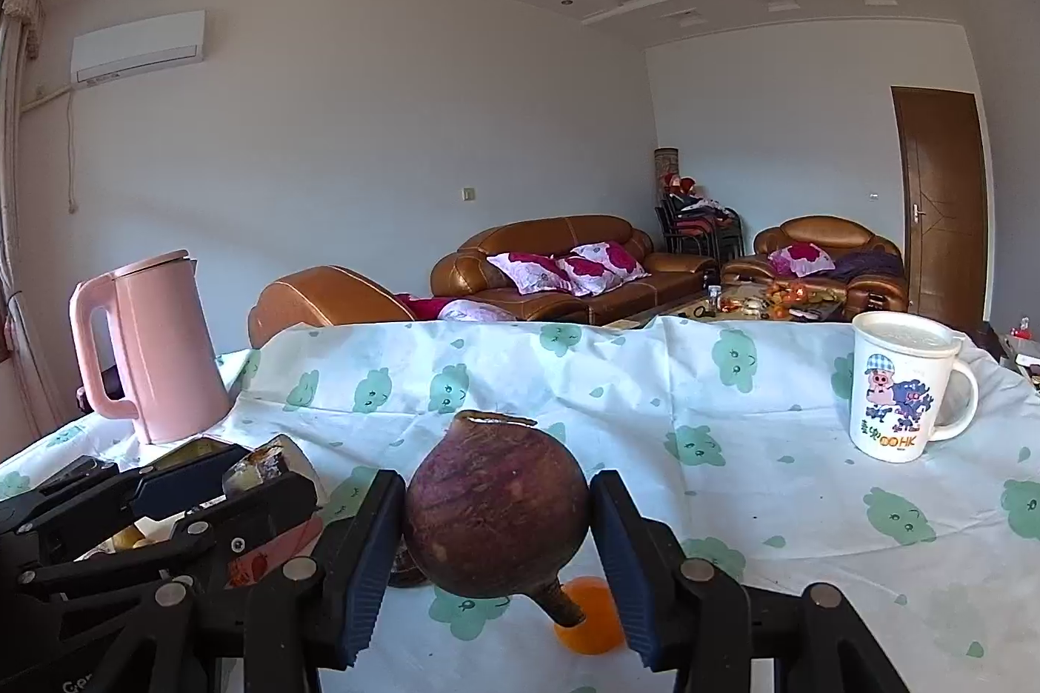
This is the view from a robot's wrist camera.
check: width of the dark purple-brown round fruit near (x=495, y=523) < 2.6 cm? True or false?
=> False
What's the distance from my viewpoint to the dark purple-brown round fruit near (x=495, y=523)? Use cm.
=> 9.8 cm
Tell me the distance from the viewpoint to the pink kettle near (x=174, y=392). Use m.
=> 0.438 m
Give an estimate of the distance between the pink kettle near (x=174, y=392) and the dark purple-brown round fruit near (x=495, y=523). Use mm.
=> 506 mm
